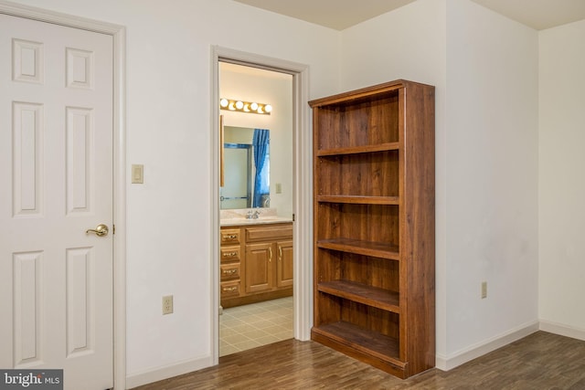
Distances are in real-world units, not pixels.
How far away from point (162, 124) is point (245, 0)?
1026mm

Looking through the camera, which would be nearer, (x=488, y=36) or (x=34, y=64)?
(x=34, y=64)

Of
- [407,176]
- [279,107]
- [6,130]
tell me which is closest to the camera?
[6,130]

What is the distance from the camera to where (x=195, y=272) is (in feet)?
9.42

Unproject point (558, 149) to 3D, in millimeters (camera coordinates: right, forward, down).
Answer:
(2116, 3555, -363)

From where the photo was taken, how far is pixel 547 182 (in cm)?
363

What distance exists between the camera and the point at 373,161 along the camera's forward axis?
3.27 metres

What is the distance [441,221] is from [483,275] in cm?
61

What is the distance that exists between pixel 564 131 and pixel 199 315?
3.09 m

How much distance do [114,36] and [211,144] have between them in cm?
84

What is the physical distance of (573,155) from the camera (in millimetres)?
3469

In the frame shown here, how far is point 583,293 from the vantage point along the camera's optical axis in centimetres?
342

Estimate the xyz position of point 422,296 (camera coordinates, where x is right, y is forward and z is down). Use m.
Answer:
(0.82, 2.82, 0.64)

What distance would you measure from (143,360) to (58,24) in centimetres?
194

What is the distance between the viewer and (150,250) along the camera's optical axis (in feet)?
8.81

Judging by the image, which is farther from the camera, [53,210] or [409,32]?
[409,32]

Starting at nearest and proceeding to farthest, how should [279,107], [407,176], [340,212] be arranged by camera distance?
[407,176] → [340,212] → [279,107]

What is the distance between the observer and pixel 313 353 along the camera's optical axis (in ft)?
10.4

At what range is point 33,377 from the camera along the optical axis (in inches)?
92.4

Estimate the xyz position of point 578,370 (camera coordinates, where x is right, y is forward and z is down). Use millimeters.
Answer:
(1832, 2871, 1126)

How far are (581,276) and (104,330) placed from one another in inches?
134

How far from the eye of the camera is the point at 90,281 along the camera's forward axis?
2.50 meters
